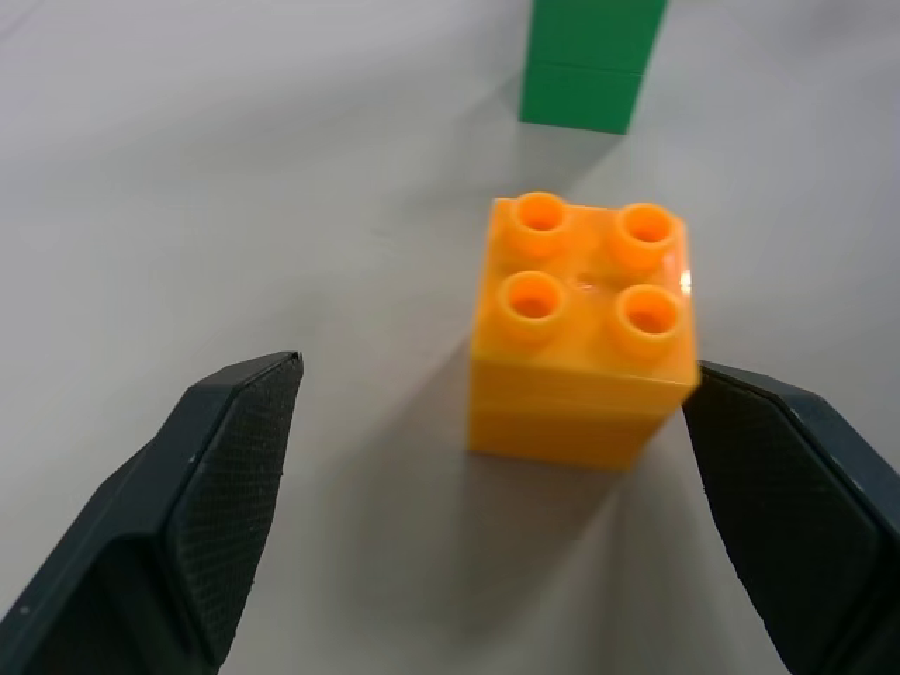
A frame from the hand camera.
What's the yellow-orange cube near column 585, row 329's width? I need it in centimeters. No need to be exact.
About 3 centimeters
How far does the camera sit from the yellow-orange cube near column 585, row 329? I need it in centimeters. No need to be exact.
About 8 centimeters
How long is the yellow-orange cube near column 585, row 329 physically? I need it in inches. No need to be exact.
About 2 inches
